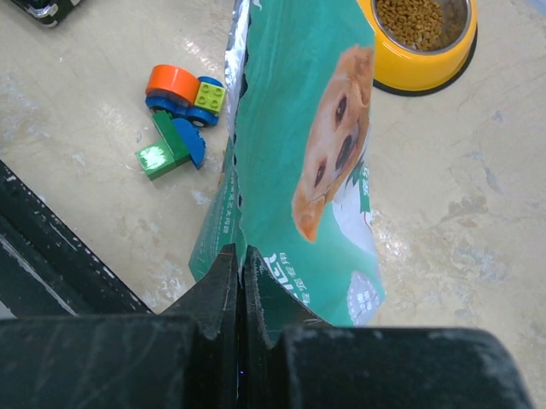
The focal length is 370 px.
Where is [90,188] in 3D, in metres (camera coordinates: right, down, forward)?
(-0.230, -0.020, 0.448)

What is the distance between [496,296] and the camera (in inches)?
20.29

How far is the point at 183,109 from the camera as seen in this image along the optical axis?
0.458 m

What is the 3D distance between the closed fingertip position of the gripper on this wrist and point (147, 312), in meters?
0.335

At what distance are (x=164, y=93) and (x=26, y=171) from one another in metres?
0.199

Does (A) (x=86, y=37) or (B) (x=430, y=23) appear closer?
(A) (x=86, y=37)

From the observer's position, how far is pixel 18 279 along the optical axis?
412 millimetres

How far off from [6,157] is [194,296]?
0.473m

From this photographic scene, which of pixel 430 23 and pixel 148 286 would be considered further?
pixel 430 23

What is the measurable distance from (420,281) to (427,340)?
19.96 inches

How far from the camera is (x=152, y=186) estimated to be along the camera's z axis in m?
0.461

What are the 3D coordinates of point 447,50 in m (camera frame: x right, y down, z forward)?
(0.228, -0.203, 0.505)

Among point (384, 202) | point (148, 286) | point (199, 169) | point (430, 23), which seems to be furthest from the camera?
point (430, 23)

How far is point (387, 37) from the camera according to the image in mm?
494

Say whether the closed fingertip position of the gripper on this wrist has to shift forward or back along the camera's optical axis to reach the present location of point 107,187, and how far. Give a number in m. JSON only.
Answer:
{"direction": "forward", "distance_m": 0.305}

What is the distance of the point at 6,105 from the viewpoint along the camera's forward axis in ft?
1.461

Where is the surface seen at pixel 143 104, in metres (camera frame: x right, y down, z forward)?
(-0.170, -0.131, 0.474)

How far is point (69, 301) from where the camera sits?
420 millimetres

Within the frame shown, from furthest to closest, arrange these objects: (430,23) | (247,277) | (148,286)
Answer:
(430,23)
(148,286)
(247,277)

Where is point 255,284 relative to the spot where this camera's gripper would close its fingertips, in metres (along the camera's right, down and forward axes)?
(0.008, -0.005, -0.042)

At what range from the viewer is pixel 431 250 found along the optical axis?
0.509 metres

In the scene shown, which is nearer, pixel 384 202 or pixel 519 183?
pixel 384 202

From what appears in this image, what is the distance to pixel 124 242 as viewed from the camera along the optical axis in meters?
0.446

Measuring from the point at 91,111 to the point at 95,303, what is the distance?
0.800 ft

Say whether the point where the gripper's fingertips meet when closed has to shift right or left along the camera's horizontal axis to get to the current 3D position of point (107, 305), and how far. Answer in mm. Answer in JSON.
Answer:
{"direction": "left", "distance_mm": 186}

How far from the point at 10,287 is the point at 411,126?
0.555 meters

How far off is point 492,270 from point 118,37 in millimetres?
595
